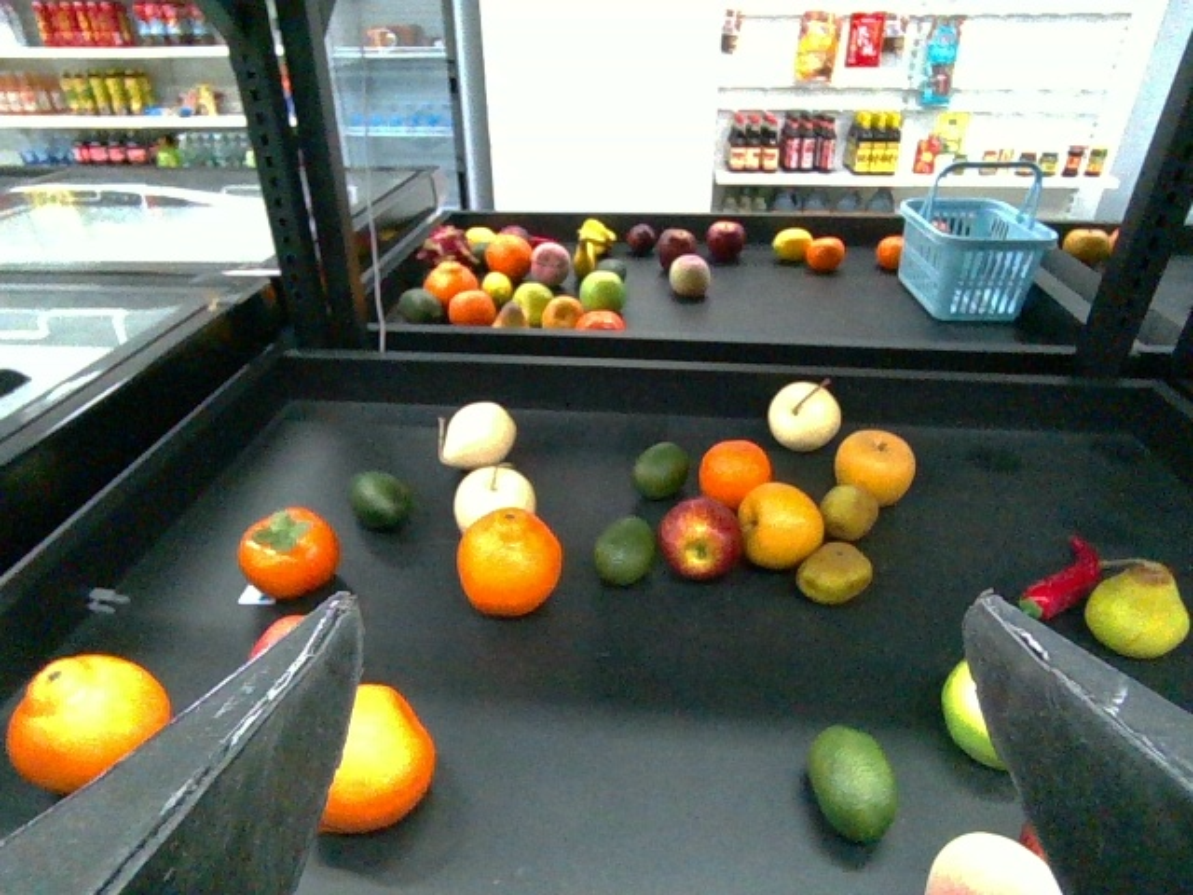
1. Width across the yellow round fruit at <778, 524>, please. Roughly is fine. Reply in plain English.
From the image, the width of the yellow round fruit at <778, 524> is estimated at 8 centimetres.
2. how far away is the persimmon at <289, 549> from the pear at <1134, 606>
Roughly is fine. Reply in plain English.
The actual distance between the pear at <1134, 606> and the persimmon at <289, 549> is close to 74 centimetres.
